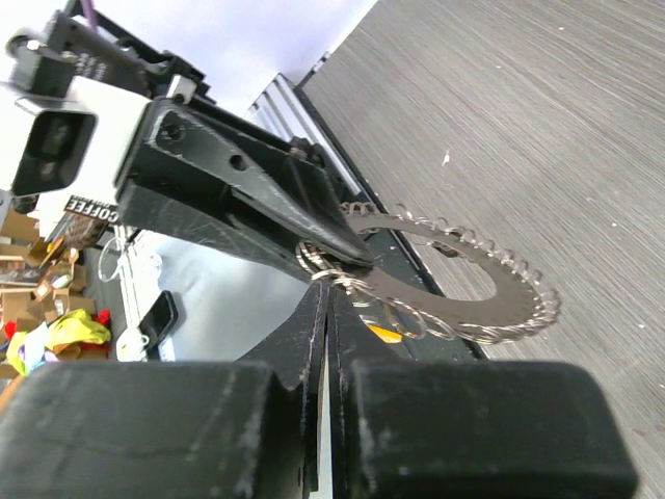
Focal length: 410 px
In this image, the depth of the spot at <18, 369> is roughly 244.3 cm.
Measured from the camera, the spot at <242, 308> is 65.9 cm away.
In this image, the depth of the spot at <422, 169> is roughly 52.2 cm.
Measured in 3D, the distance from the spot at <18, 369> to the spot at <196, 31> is 270.5 cm.
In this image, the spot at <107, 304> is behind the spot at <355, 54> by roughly 198.7 cm.
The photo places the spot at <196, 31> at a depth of 63.4 cm.
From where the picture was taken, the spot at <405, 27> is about 60.1 cm away.
